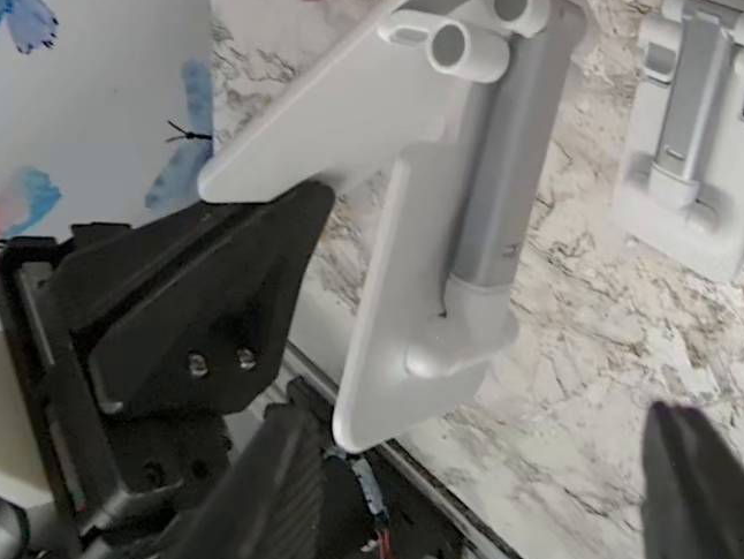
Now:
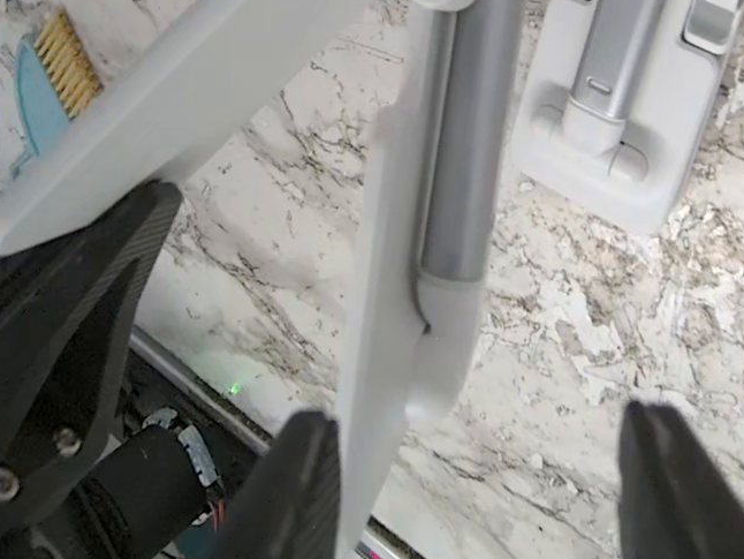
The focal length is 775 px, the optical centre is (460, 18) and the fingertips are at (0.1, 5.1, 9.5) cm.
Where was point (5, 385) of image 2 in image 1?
[207, 294]
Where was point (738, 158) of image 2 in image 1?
out of view
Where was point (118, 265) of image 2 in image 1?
[287, 237]
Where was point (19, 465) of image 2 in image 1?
[210, 357]
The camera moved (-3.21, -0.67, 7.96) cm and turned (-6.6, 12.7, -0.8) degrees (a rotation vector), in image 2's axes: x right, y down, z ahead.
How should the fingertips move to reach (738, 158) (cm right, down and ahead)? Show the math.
In image 1: out of view, so can't triangulate
Depth by eye ≈ 27.5 cm
Right of the camera ≈ 9.9 cm
Down from the camera ≈ 4.6 cm
From the fingertips = (right, down, depth) - fingertips = (9.9, 4.6, 27.5) - (0.1, 5.1, 9.5) = (9.8, -0.5, 18.0) cm
Between the fingers? no
